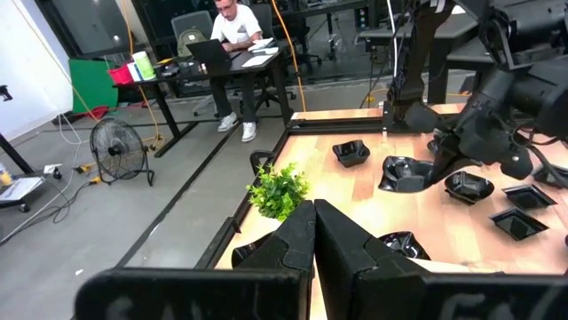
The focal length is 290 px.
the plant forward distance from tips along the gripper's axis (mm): 400
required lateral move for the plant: left
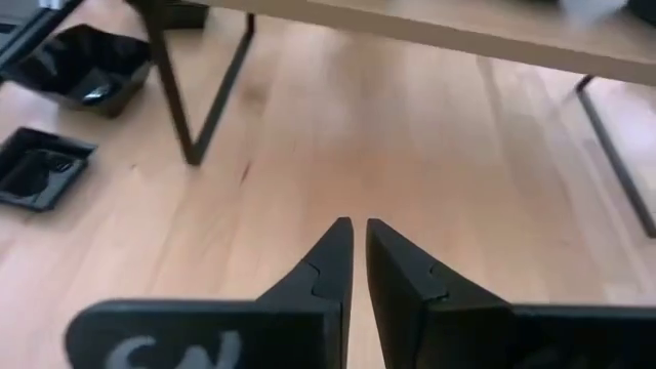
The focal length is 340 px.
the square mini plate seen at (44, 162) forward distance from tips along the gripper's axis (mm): 141
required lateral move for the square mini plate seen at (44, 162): left
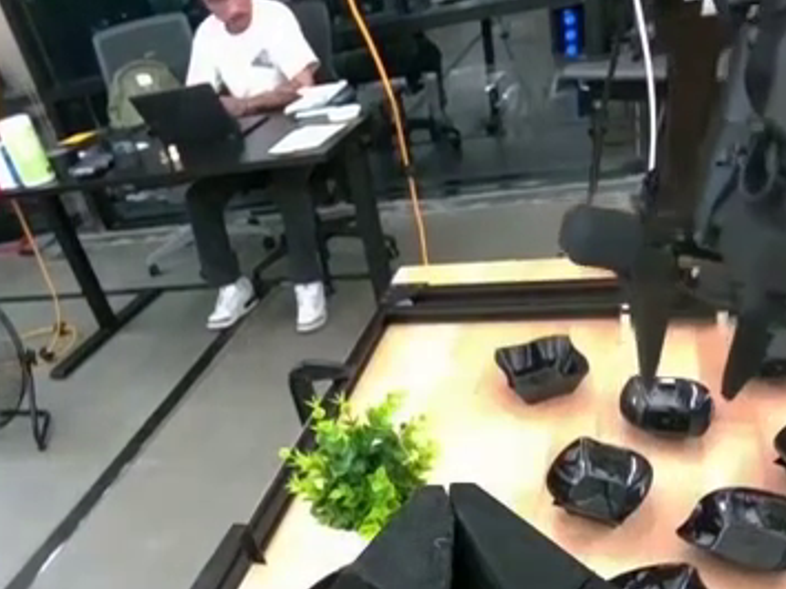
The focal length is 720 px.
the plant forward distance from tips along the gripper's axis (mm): 397
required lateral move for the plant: left
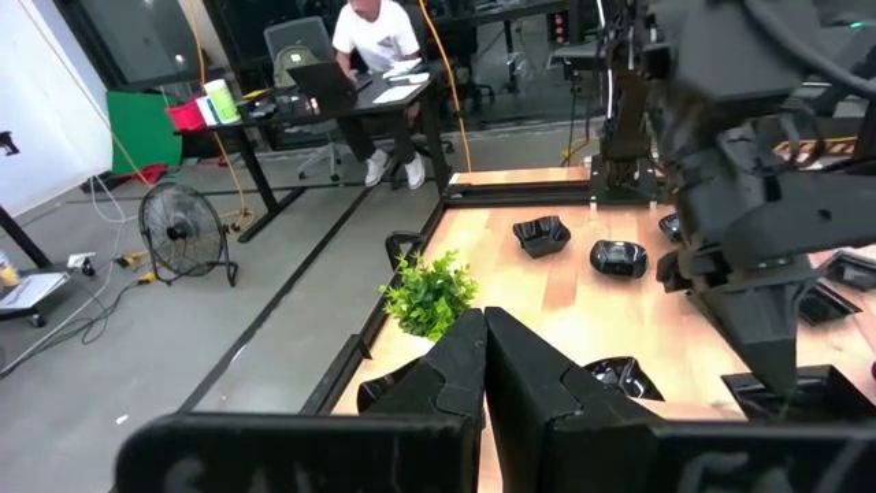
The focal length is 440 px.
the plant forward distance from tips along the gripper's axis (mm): 399
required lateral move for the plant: left
